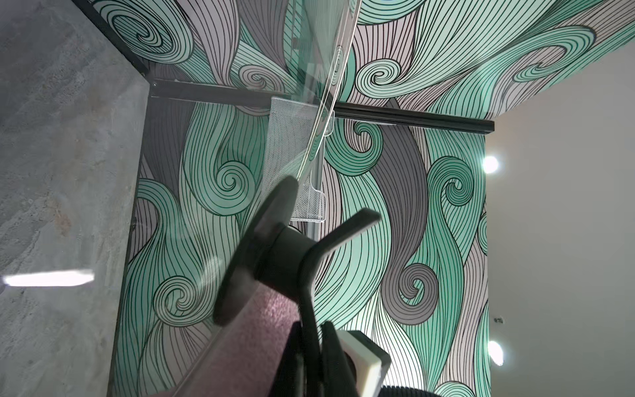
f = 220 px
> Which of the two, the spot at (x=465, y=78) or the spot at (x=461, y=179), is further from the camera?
spot at (x=461, y=179)
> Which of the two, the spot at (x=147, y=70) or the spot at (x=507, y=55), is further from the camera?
spot at (x=147, y=70)
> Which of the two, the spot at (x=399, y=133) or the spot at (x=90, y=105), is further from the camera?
spot at (x=399, y=133)
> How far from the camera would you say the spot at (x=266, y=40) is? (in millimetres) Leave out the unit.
425
